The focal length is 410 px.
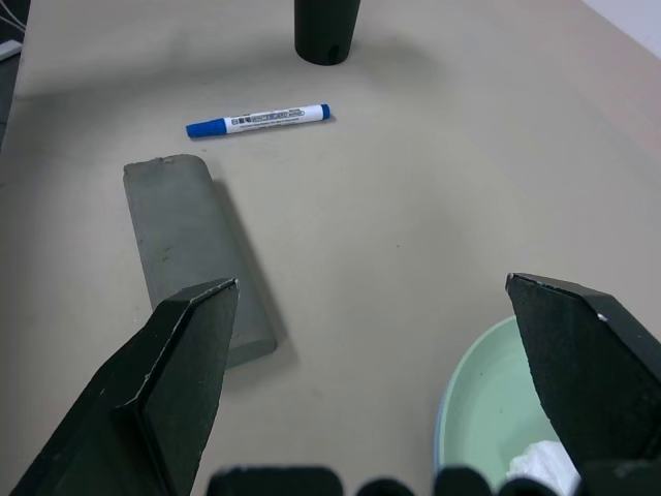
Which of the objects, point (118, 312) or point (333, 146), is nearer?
point (118, 312)

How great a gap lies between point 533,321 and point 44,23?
1.579 ft

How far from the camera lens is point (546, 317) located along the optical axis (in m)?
0.085

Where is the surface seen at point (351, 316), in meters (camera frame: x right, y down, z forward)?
(0.016, 0.040, 0.241)

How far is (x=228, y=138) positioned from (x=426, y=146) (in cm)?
16.3

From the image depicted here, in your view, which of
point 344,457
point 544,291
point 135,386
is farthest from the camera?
point 344,457

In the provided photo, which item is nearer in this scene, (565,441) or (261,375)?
(565,441)

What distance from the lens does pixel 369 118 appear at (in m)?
0.354

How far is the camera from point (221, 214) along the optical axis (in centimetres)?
25.3

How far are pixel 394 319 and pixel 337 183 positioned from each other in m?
0.114

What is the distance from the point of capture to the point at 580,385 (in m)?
0.075

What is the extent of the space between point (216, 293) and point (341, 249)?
183 mm

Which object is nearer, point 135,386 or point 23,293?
point 135,386

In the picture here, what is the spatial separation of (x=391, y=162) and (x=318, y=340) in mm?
164

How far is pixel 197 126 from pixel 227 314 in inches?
9.82

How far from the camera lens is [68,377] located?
20.2cm

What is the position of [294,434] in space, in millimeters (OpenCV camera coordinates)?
(-15, 92, 201)

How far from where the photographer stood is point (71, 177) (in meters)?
0.276

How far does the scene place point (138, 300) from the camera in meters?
0.233

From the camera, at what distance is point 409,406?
0.704 ft

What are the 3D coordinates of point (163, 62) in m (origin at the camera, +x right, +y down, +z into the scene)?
(-0.146, -0.168, 0.362)

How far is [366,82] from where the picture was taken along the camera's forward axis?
384 millimetres

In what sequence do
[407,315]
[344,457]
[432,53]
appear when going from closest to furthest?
[344,457]
[407,315]
[432,53]
